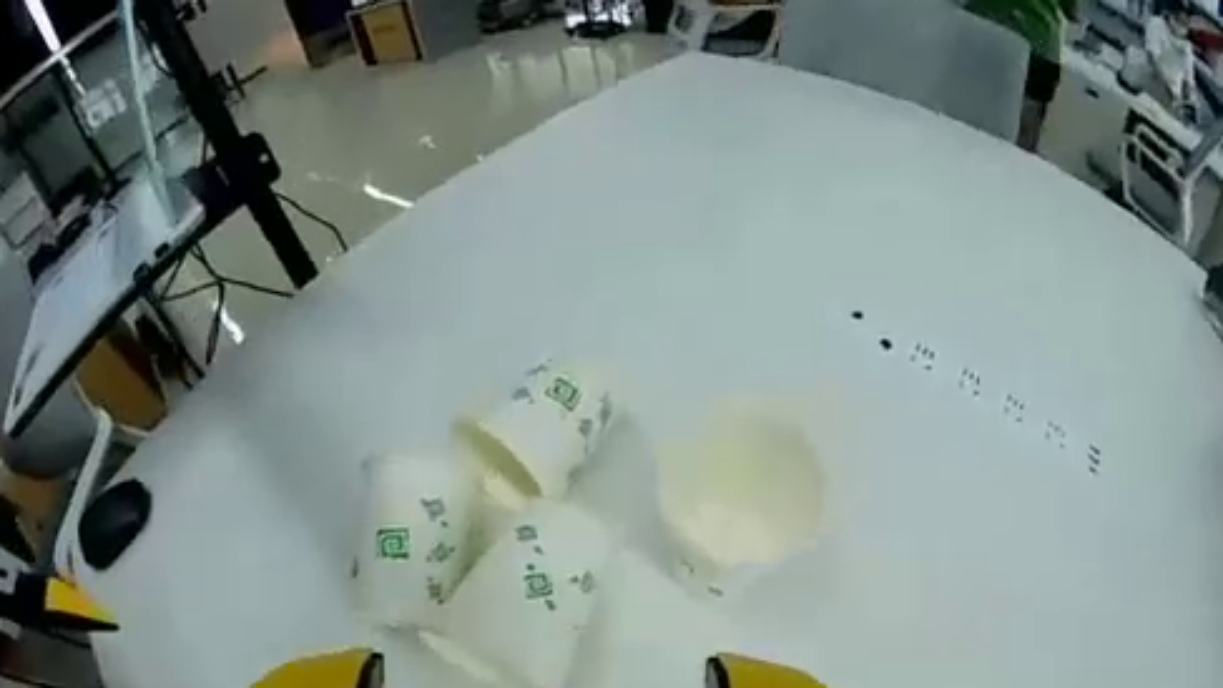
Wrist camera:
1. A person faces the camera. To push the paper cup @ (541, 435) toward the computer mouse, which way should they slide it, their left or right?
Right.
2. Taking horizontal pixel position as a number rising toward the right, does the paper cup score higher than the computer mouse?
Yes.
